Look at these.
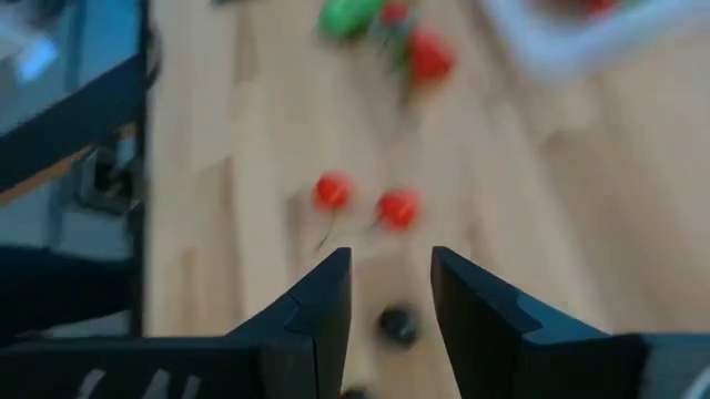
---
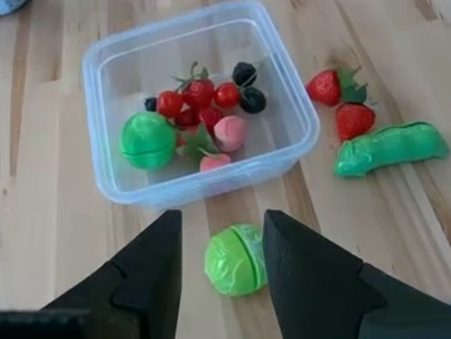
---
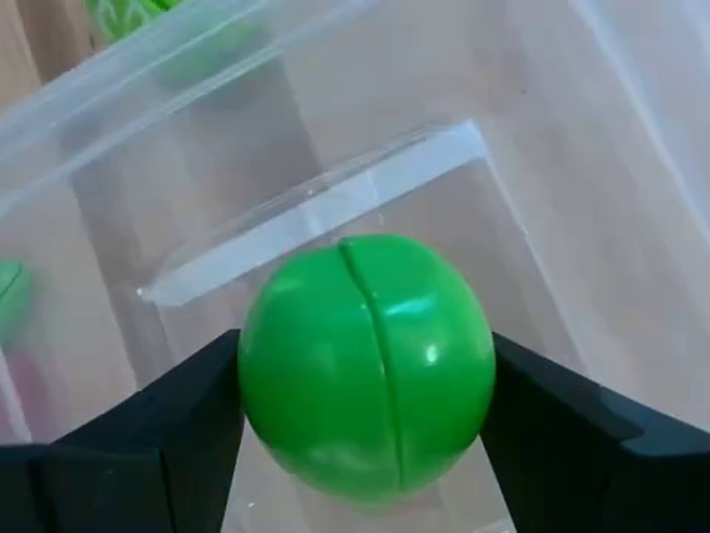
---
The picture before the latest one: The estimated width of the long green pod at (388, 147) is 3.2 centimetres.
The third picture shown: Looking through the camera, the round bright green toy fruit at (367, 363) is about 7.6 centimetres away.
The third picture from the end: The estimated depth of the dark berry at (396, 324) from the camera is 20.5 centimetres.
